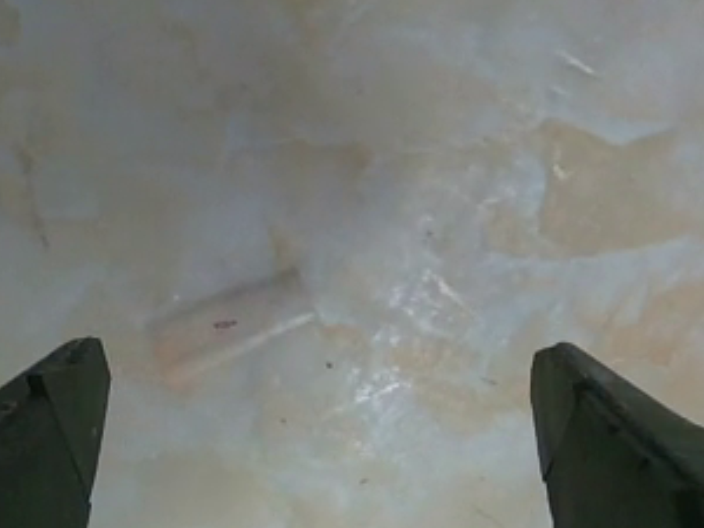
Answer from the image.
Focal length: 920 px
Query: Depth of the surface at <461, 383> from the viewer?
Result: Approx. 20.3 cm
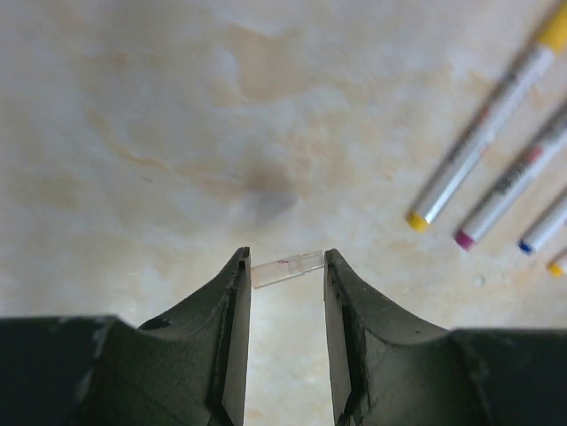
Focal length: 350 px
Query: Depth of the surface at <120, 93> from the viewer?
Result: Approx. 12.4 cm
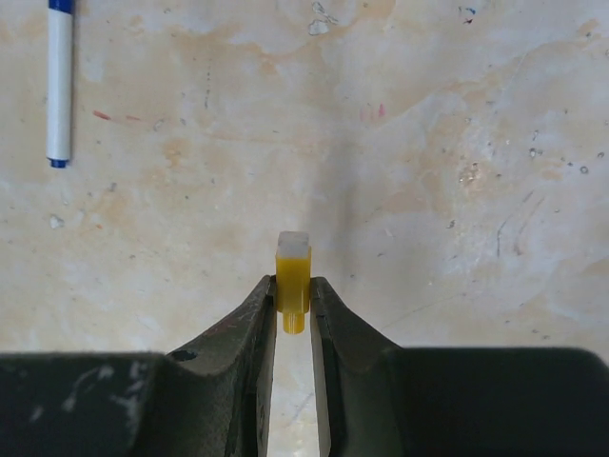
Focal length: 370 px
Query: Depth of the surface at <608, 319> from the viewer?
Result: Approx. 16.1 cm
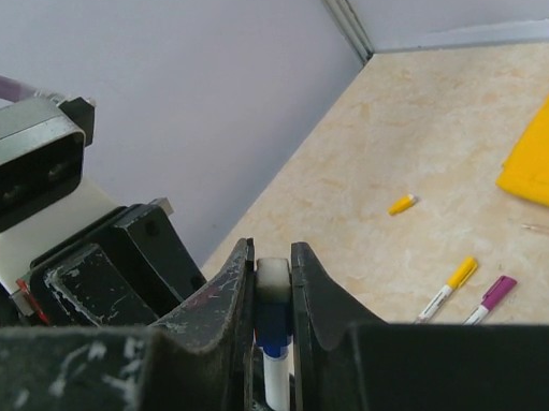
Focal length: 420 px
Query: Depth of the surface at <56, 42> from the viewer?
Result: Approx. 64.3 cm
